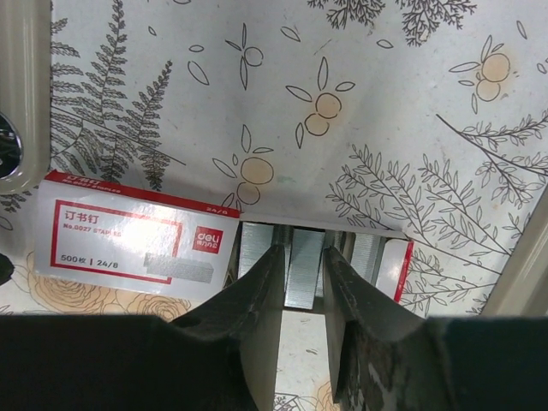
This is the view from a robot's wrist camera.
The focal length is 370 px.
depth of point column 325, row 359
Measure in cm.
17.5
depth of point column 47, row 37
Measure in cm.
13.6
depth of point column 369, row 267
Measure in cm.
15.1
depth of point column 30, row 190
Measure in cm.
15.7
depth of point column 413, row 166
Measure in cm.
14.0
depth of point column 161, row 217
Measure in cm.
14.1
